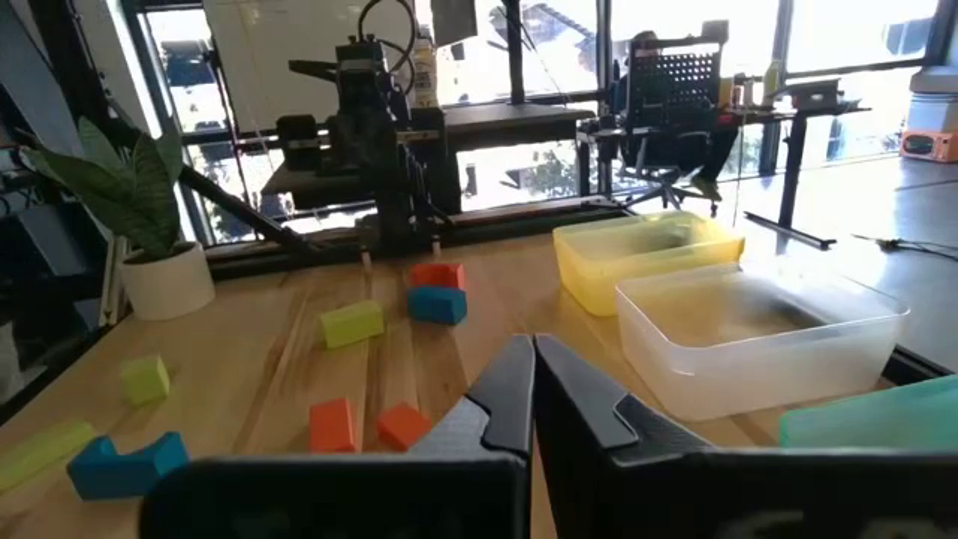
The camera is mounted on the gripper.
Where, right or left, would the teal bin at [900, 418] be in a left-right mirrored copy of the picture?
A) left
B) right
A

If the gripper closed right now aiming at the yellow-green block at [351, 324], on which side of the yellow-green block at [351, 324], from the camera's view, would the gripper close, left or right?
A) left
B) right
B

